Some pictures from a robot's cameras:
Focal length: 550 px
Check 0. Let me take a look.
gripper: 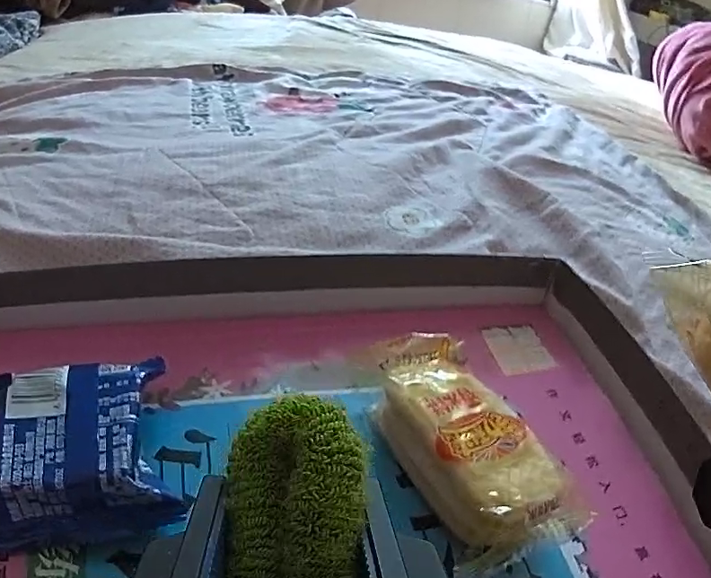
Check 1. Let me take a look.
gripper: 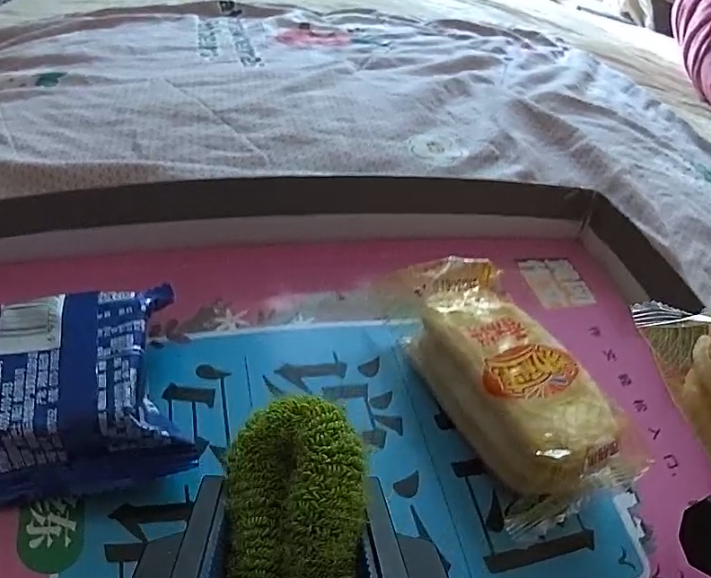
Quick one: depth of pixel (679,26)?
0.732 m

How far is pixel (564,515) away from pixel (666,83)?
0.804 m

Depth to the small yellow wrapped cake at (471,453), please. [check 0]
0.168 m

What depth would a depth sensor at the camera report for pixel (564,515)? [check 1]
0.150 m

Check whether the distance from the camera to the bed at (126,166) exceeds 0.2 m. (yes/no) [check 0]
Yes

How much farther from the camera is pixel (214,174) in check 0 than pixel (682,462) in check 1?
0.181 m

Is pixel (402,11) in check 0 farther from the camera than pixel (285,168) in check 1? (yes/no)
Yes

